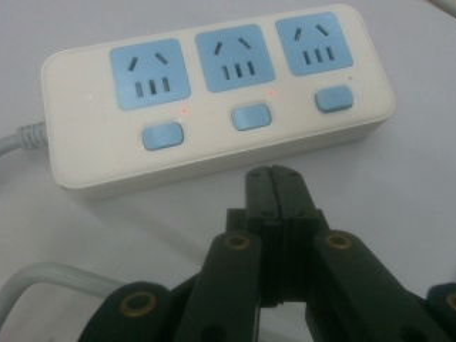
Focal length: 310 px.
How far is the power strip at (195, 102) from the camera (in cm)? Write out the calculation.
Real size ≈ 16.3 cm
Edge pixels: (47, 130), (381, 68)
Apparent size = √((381 − 47)² + (130 − 68)²) = 340 px
Distance from the camera = focal length × real size ÷ apparent size = 310 × 16.3 ÷ 340 = 14.9 cm
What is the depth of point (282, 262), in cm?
7.9
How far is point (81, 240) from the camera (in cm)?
15.5
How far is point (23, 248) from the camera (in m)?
0.153
